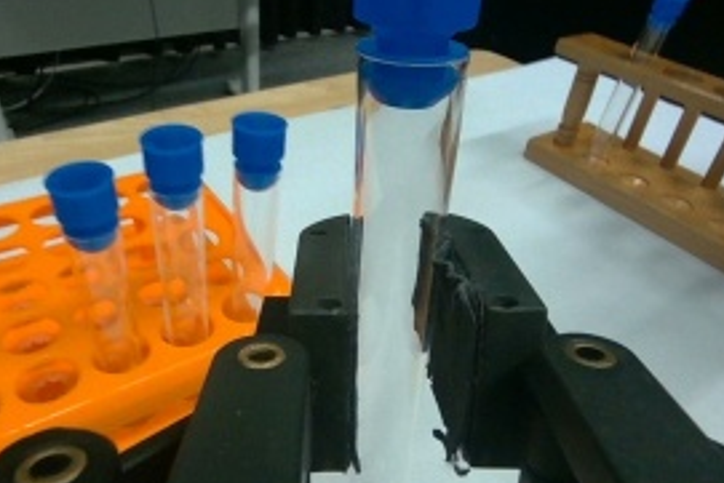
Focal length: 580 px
To bring the blue-capped test tube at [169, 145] to the middle of the view, should the viewport pan left or right?
=> left
Is the blue-capped test tube closer to the image's right edge than to its left edge?
=> no
